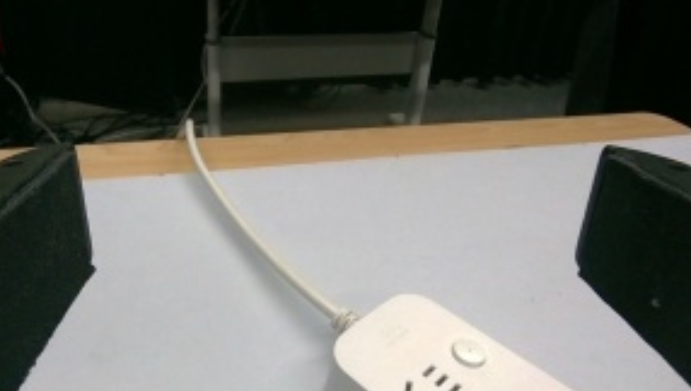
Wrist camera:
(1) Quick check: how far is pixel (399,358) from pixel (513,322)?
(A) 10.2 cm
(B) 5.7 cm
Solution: (A) 10.2 cm
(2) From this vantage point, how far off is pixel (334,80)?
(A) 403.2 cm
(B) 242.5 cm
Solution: (B) 242.5 cm
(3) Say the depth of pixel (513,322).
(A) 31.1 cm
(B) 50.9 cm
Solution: (A) 31.1 cm
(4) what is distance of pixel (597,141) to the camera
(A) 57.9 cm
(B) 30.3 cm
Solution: (A) 57.9 cm
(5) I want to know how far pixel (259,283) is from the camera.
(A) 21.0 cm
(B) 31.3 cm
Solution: (B) 31.3 cm
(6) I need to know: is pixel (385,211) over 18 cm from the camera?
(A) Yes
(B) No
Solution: (A) Yes
